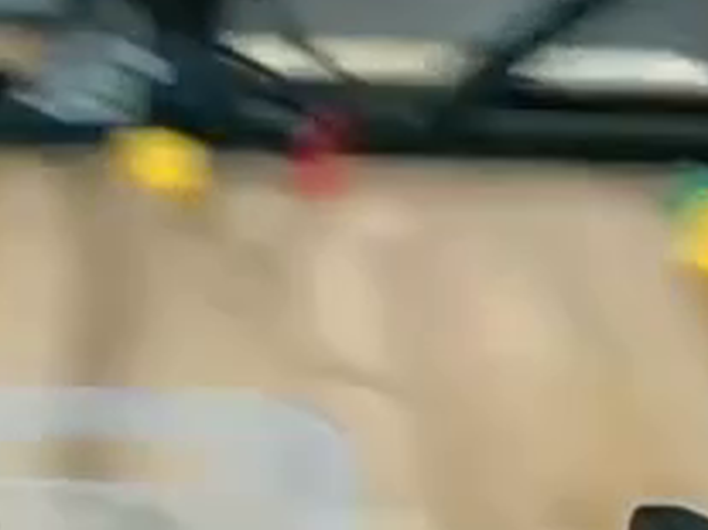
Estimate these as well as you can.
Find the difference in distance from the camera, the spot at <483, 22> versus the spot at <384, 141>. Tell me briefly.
It's 27.1 centimeters farther away.

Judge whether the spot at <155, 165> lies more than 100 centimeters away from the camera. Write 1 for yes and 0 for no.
0

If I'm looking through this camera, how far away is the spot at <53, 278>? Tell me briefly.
Approximately 47.8 centimeters.

